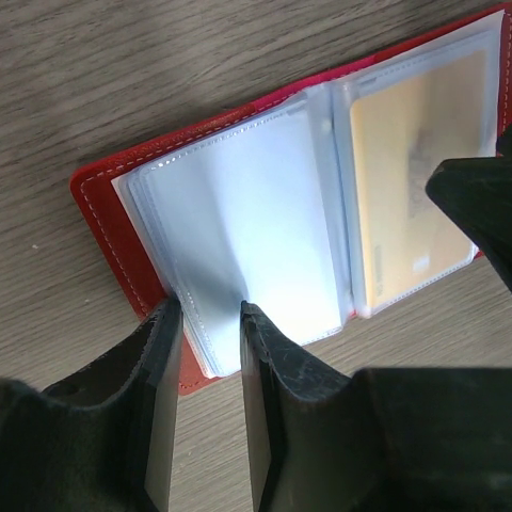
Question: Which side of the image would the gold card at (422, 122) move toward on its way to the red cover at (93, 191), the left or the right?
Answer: left

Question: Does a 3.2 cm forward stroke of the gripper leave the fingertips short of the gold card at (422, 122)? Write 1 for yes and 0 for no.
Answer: 1

